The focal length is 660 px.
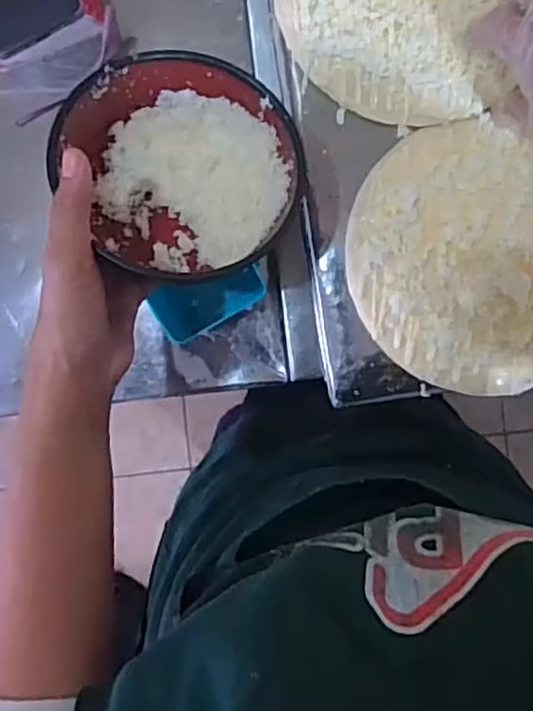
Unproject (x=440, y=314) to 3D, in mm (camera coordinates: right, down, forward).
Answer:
(124, -32, 466)

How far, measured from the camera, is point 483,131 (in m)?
0.46

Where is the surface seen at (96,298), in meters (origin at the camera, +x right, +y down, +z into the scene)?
(-0.089, -0.032, 0.353)

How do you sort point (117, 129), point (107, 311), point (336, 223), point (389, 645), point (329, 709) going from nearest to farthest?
point (329, 709), point (389, 645), point (107, 311), point (117, 129), point (336, 223)

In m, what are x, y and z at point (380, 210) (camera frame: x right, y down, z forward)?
(0.082, -0.105, 0.457)

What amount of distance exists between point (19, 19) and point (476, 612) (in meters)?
0.47

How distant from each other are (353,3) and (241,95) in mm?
127

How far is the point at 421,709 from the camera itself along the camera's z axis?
234 millimetres

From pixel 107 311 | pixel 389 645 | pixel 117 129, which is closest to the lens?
pixel 389 645

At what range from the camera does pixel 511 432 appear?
1.29m

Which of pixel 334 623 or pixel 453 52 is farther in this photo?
pixel 453 52

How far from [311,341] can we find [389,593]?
263 mm

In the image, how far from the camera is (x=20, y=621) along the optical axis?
1.154ft

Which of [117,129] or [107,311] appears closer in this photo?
[107,311]

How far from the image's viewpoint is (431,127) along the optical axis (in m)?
0.47

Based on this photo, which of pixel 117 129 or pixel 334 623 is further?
pixel 117 129

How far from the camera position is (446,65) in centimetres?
44.4

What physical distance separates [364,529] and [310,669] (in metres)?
0.08

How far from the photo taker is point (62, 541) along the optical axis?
360 mm

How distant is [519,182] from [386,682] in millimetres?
349

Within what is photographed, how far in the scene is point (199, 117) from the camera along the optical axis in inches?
16.41

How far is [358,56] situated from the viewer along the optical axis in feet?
1.45

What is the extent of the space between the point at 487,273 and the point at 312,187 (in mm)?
142
